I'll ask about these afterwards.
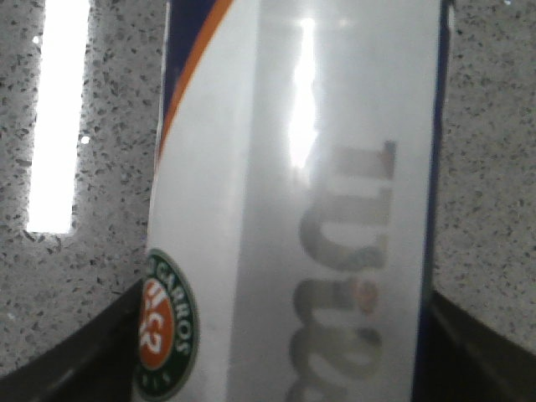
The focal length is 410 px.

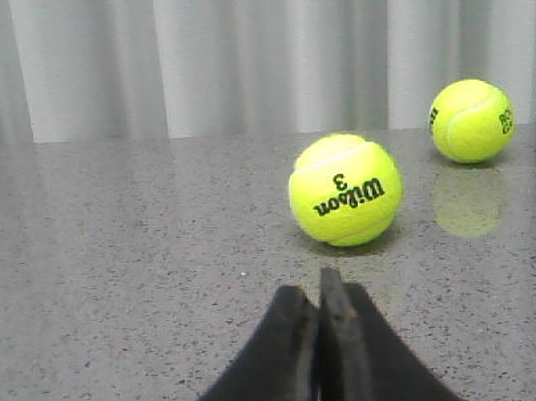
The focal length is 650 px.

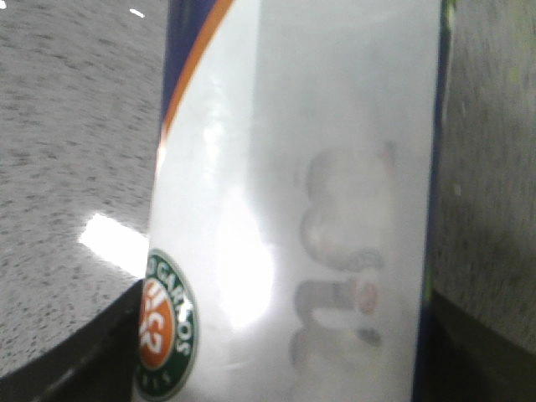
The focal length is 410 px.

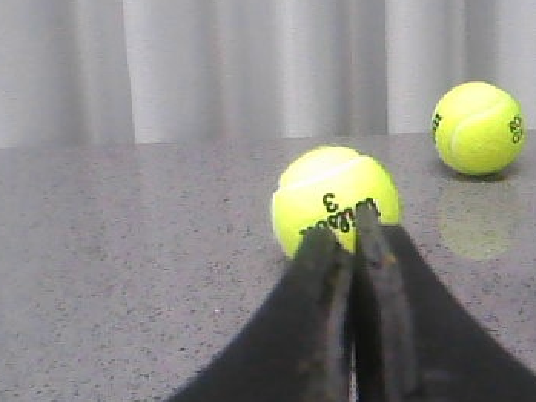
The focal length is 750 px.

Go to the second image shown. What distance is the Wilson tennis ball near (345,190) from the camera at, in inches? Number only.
14.3

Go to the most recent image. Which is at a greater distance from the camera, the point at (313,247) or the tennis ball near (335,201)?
tennis ball near (335,201)

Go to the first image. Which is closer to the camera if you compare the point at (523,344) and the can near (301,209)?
can near (301,209)

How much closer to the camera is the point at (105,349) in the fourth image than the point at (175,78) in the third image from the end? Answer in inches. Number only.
11.9

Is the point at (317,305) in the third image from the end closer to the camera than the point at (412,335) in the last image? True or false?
False.

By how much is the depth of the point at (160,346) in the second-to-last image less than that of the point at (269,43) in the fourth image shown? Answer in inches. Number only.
22.9

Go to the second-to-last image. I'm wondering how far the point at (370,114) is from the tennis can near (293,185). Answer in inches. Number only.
0.8

